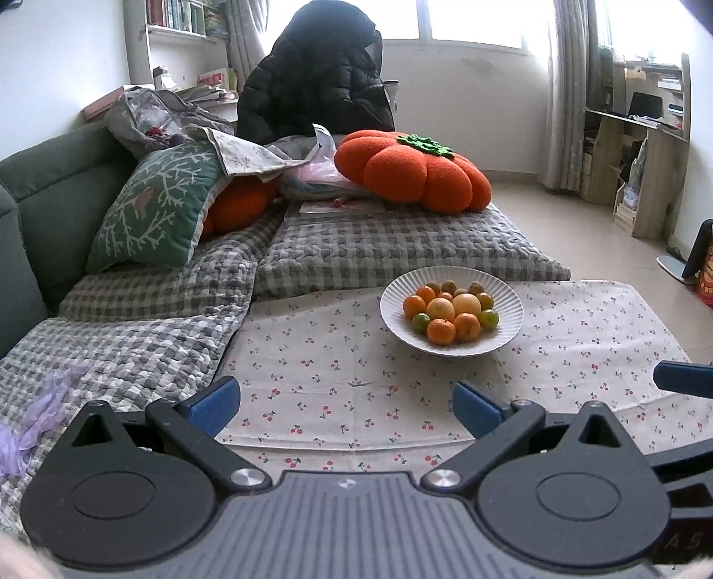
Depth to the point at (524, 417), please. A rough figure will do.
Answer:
Roughly 8 centimetres.
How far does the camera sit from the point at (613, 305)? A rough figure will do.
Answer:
Roughly 48 centimetres.
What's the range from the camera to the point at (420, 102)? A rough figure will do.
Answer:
Roughly 205 centimetres.
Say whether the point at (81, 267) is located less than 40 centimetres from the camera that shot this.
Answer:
No.
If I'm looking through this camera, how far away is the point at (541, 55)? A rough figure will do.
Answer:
Roughly 161 centimetres.
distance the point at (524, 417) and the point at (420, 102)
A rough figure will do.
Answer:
Roughly 252 centimetres.
